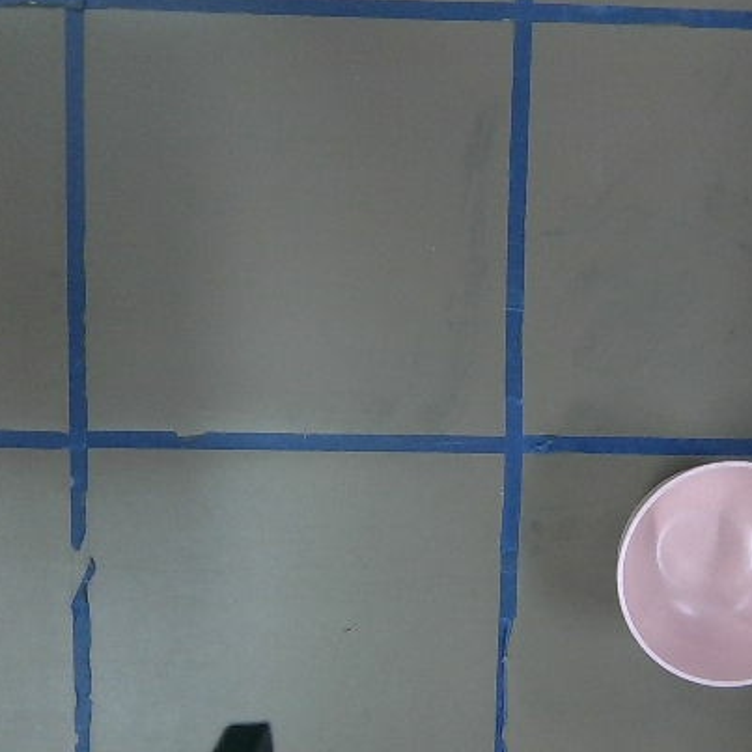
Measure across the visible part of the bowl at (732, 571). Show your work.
True size ≈ 12.1 cm
Edges: (731, 461), (731, 687)
Apparent size = 687 − 461 = 226 px
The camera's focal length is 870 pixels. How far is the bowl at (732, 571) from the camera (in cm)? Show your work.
Distance from the camera = focal length × true size / apparent size = 870 × 12.1 / 226 = 46.6 cm
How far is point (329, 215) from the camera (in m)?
0.47
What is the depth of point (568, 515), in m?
0.50
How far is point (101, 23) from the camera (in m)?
0.46
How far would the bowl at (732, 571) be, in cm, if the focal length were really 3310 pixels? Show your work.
Distance from the camera = focal length × true size / apparent size = 3310 × 12.1 / 226 = 177.2 cm
